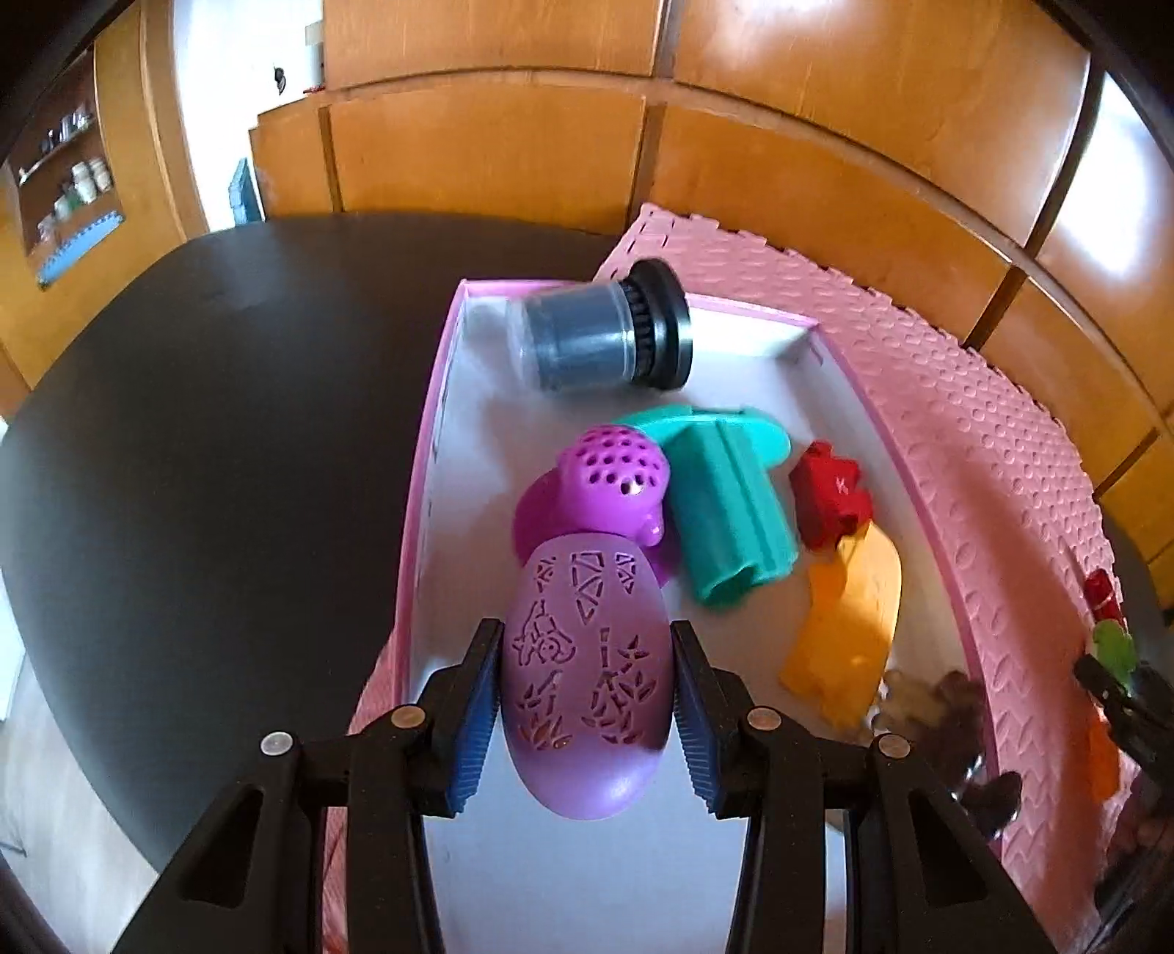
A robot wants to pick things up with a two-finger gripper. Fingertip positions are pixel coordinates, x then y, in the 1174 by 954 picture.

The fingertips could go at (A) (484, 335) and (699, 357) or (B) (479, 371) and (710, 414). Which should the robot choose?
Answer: A

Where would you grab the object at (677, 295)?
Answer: [[490, 327], [703, 363]]

